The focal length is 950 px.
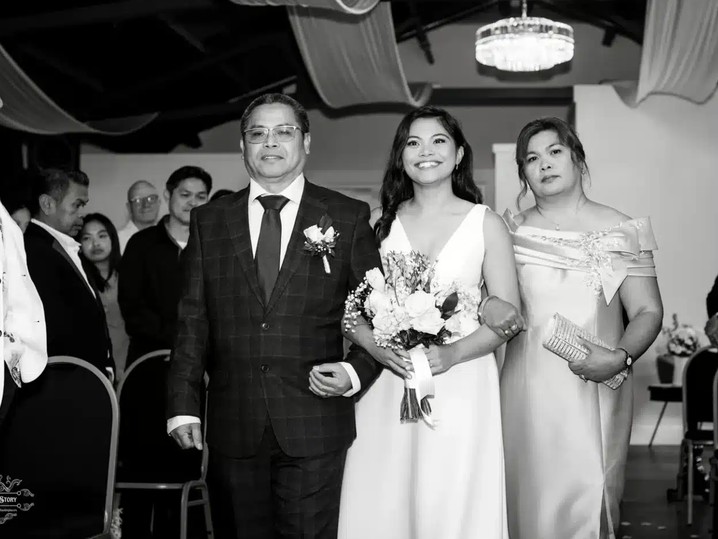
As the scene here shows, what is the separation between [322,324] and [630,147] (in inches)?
341

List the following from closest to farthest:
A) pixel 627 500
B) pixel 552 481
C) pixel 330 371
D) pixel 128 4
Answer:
pixel 330 371 < pixel 552 481 < pixel 627 500 < pixel 128 4

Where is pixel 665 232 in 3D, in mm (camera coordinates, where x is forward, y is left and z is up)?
(10525, -3397, 412)

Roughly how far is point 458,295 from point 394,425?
0.47m

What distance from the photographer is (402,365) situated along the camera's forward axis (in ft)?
9.06

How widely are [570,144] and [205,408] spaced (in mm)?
1896

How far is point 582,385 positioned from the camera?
3.18 meters

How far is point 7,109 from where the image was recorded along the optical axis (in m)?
9.29

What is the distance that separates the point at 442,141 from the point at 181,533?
1.88 meters

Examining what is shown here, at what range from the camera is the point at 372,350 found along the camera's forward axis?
2.76m

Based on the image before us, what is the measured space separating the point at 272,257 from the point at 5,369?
0.80 m

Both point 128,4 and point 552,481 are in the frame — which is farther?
point 128,4

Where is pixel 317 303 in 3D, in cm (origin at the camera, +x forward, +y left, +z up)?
(265, 12, -10)

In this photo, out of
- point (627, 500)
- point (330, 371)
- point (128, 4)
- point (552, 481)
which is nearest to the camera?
point (330, 371)

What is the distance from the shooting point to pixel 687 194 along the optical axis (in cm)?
1052

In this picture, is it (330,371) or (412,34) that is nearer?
(330,371)

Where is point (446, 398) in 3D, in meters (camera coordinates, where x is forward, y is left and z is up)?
(2.88, -0.26, -0.39)

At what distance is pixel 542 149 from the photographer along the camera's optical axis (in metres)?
3.23

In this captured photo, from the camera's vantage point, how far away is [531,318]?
3206 mm

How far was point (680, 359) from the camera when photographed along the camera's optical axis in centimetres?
1030

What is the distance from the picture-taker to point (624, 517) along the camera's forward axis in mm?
5673

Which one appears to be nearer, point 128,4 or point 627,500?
point 627,500

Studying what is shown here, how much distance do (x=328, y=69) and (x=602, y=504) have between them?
6.95 m
